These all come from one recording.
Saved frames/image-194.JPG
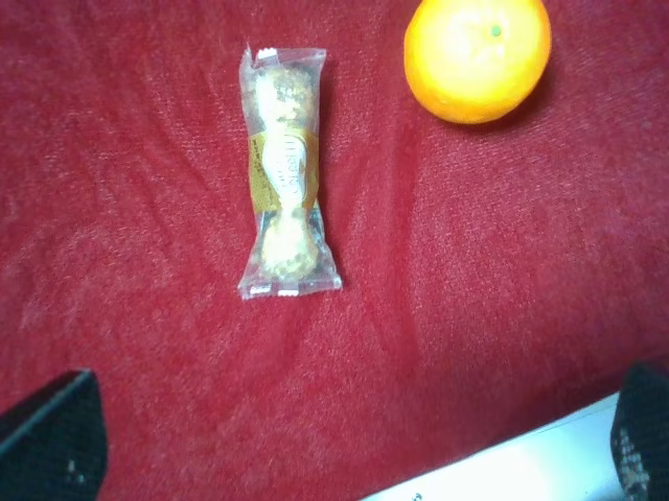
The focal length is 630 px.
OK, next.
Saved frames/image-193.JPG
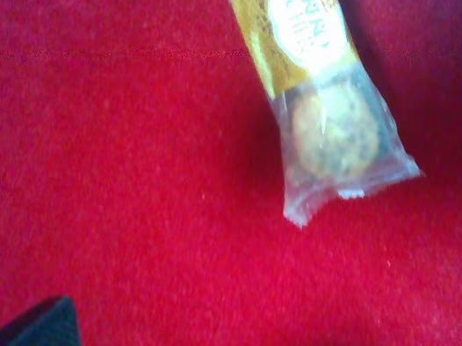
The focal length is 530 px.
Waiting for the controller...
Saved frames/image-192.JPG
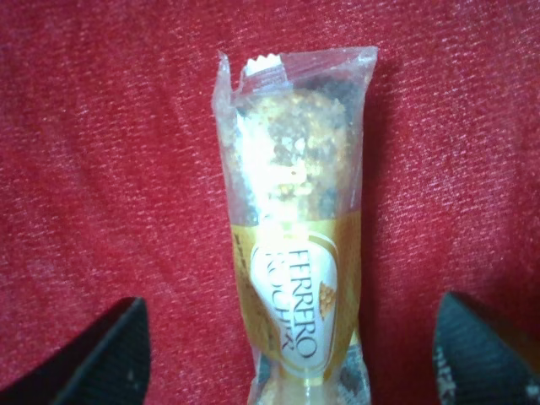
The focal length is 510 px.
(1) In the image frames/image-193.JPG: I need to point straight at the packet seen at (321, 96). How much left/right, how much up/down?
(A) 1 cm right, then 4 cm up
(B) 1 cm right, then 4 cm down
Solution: A
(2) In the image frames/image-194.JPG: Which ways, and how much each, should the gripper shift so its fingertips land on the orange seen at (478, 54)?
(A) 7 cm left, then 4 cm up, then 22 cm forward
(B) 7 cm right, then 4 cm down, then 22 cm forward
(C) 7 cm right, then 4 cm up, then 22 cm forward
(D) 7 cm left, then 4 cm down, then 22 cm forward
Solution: C
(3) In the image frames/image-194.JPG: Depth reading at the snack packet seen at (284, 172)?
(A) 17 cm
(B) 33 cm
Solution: B
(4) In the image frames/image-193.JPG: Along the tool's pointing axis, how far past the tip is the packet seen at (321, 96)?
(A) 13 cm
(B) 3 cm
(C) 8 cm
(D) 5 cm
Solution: C
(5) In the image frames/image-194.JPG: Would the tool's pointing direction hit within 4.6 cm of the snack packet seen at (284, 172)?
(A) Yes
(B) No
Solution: A
